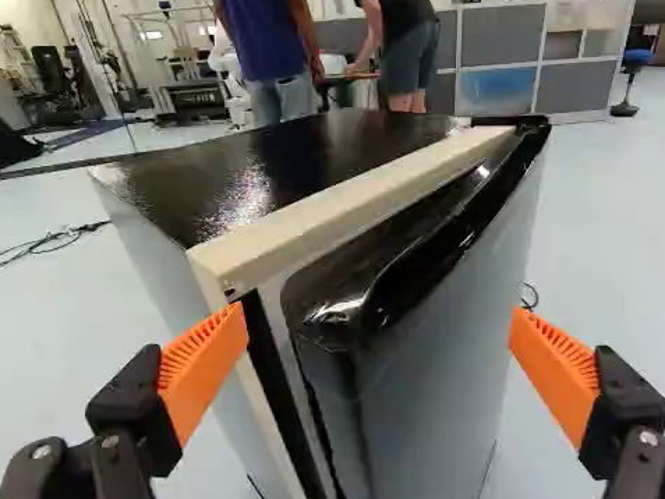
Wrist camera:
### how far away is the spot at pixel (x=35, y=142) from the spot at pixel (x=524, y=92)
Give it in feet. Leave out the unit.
20.1

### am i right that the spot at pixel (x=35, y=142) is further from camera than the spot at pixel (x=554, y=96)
Yes.

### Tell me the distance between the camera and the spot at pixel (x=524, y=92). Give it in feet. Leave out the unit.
10.7

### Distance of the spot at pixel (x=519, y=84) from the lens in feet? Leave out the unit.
10.6

